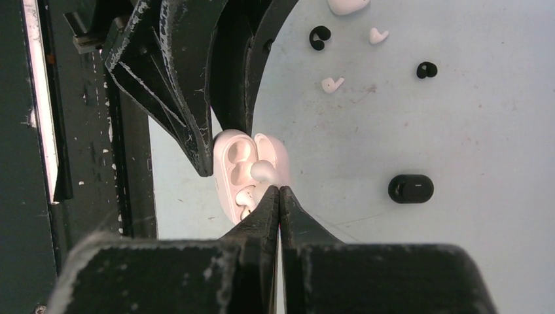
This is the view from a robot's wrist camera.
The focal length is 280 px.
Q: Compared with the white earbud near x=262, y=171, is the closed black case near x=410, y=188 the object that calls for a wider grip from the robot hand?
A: Yes.
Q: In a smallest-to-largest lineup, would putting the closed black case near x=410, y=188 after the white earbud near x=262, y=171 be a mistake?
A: No.
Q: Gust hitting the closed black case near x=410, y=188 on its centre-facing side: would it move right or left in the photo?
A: Right.
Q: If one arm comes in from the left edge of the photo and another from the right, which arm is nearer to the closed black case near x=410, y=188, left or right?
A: Right.
